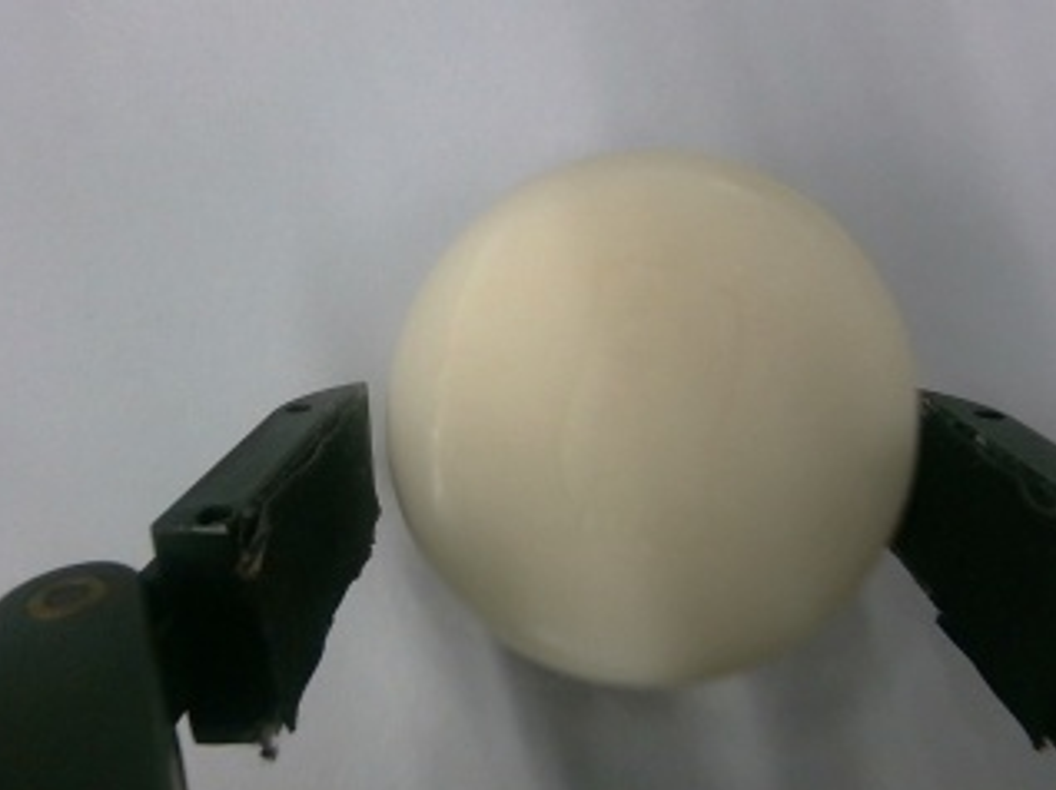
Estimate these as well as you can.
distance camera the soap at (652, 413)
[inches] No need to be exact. 3
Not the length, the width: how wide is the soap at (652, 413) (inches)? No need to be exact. 2
